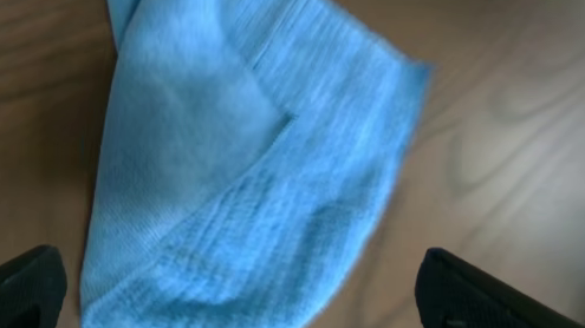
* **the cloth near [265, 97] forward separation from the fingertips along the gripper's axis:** 0.178 m
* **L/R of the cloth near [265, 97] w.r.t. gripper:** Right
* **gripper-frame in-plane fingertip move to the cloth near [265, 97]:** Right by 0.019 m and down by 0.024 m
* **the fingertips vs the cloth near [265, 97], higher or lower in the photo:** Lower
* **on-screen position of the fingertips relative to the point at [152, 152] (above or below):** Below
